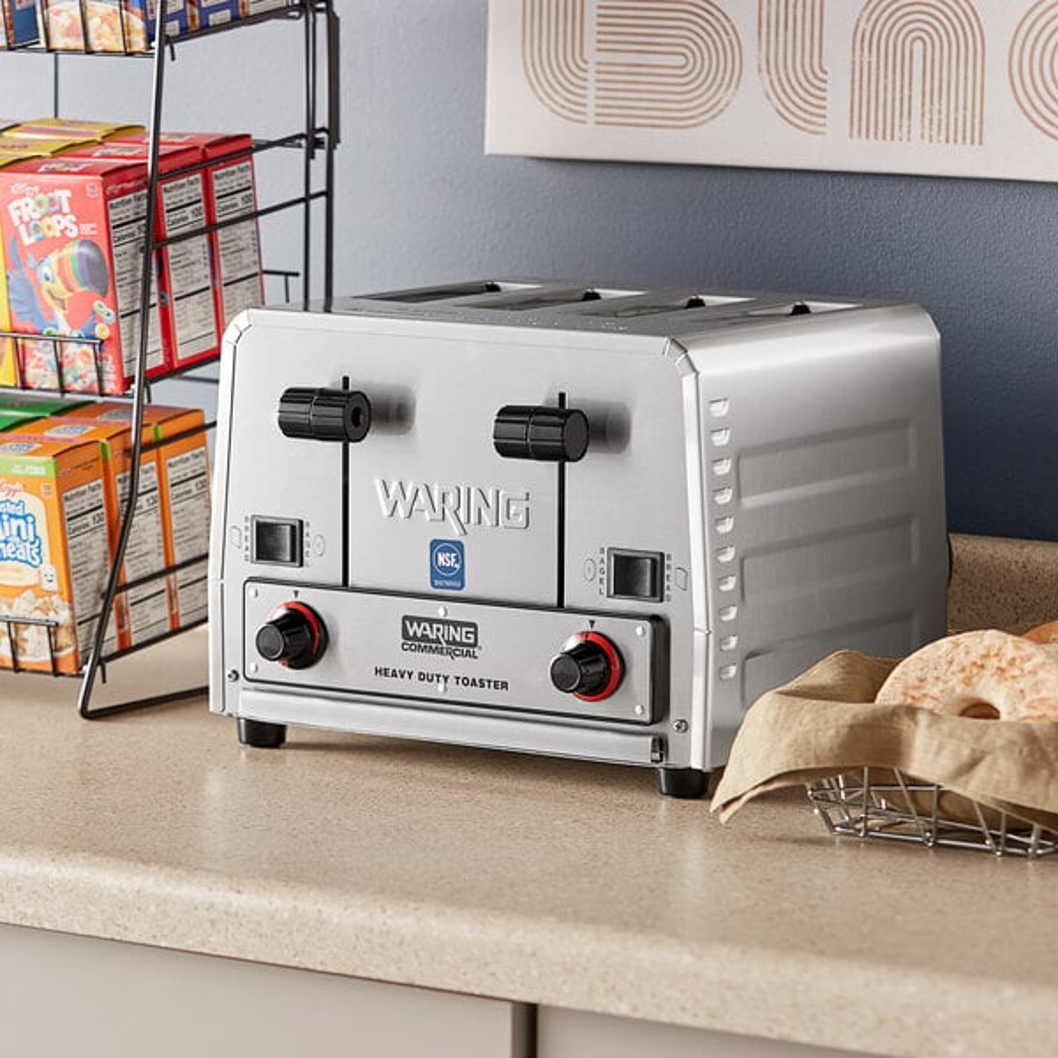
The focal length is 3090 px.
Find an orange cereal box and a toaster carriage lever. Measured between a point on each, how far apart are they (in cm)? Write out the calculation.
Orange cereal box: at (145, 521), depth ≈ 159.0 cm
Toaster carriage lever: at (540, 432), depth ≈ 138.6 cm
Gap in the image plane ≈ 20.6 cm
Depth gap = 159.0 − 138.6 = 20.4 cm
Straight-line distance = √(gap in the image plane² + depth gap²) = √(20.6² + 20.4²) = 29.0 cm
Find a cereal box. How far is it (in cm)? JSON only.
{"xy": [180, 253], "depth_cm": 158.3}
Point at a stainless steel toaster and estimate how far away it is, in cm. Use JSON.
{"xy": [570, 514], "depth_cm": 140.5}
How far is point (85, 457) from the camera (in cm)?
154.4
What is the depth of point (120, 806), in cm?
139.3
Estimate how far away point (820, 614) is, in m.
1.450
